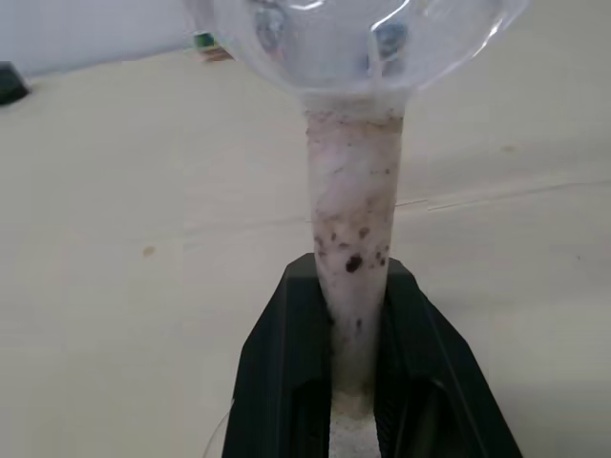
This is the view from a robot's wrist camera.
Is pixel (347, 378) out past 3.1 centimeters from the camera? Return JSON. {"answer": true}
What is the distance between the camera and pixel (28, 93)? Measure in centimetres. Return JSON. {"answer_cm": 44.5}
For this image, determine the depth of pixel (369, 205). Measure in centimetres. Return JSON. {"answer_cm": 6.1}
how far away is pixel (352, 371) from the camera in this shot
Measure in centimetres. Return JSON. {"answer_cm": 7.1}
How far off is pixel (463, 359) from whoever took this picture? Measure in centimetres. Return JSON. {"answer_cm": 6.1}
